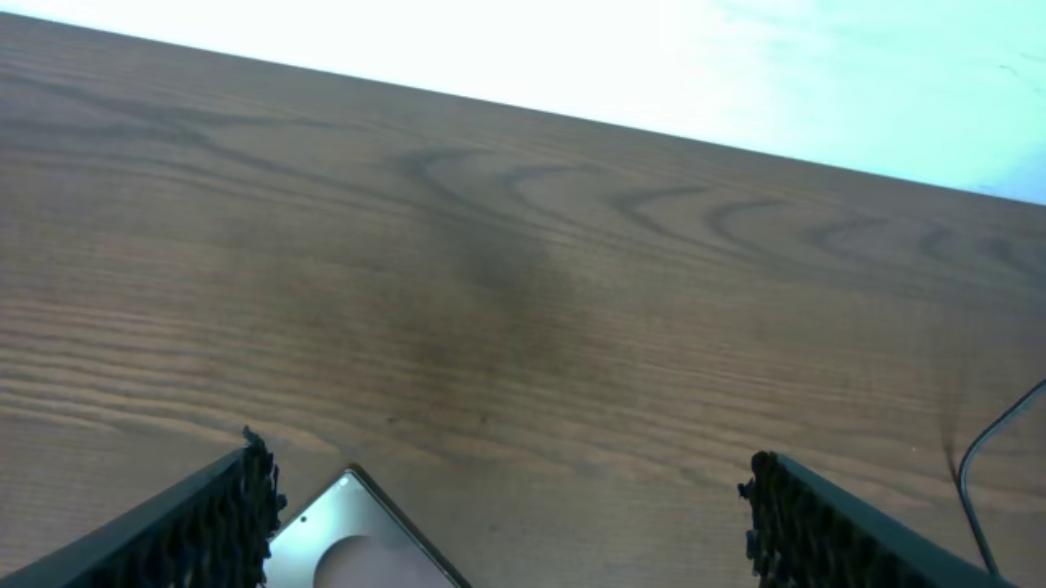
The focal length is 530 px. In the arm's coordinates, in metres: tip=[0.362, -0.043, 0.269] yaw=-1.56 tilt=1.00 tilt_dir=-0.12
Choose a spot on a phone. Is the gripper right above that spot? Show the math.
Phone: pixel (350, 544)
Going straight down, the gripper lands at: (438, 565)
Gap right in the image ≈ -0.053 m
Gap up in the image ≈ 0.011 m
Image right, in the arm's axes = (cos(yaw), sin(yaw)) = (cos(-1.56), sin(-1.56)) = (0.011, -1.000)
Image up, in the arm's axes = (-sin(yaw), cos(yaw)) = (1.000, 0.011)
Move = gap right × image right + gap up × image up = -0.053 × (0.011, -1.000) + 0.011 × (1.000, 0.011) = (0.010, 0.053) m
Goal = tip + move = (0.362, -0.043) + (0.010, 0.053) = (0.372, 0.010) m
Distance to move = √(0.010² + 0.053²) = 0.054 m
Lined up (within 0.02 m)? 0.054 ≥ 0.02, so no
